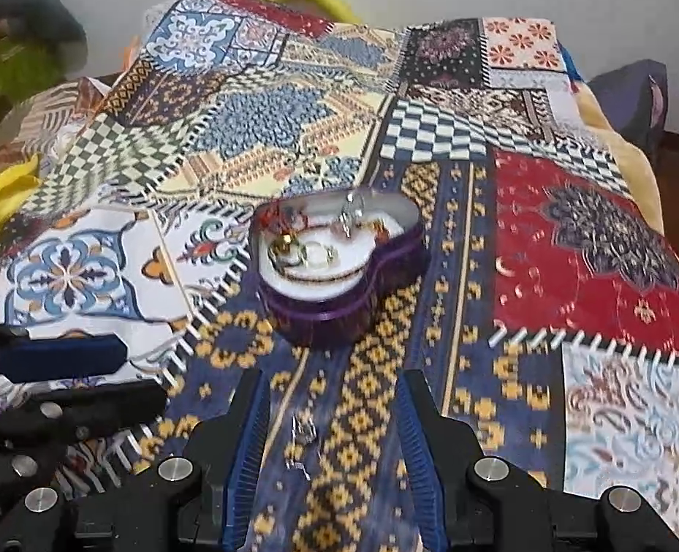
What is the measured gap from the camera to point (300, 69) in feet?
1.950

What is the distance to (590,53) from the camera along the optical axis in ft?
4.004

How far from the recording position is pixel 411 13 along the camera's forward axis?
126.3 cm

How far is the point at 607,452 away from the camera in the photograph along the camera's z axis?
153 mm

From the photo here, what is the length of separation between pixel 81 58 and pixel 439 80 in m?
1.592

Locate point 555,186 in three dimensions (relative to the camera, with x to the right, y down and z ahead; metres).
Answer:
(0.156, -0.064, 0.297)

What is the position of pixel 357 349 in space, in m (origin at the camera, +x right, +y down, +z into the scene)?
(0.009, 0.036, 0.221)

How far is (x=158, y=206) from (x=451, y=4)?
1290mm

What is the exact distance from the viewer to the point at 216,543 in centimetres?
6.3

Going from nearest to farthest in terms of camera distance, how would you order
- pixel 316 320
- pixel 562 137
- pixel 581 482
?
pixel 581 482 < pixel 316 320 < pixel 562 137

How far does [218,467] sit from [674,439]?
0.191 meters

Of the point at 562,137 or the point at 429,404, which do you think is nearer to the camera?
the point at 429,404

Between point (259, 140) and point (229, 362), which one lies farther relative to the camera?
point (259, 140)

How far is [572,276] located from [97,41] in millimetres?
1860

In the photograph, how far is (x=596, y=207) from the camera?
28.1 cm

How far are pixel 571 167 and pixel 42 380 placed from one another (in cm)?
43.9

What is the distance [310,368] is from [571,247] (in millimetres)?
170

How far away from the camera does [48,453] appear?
4.04 inches

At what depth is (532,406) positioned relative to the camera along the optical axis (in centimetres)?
17.6

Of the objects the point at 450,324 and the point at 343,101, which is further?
the point at 343,101

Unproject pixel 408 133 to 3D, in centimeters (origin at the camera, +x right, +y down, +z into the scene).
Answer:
(5.8, -11.9, 36.2)

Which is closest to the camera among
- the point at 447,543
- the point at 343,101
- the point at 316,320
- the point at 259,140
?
the point at 447,543

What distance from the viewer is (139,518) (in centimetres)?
6.3
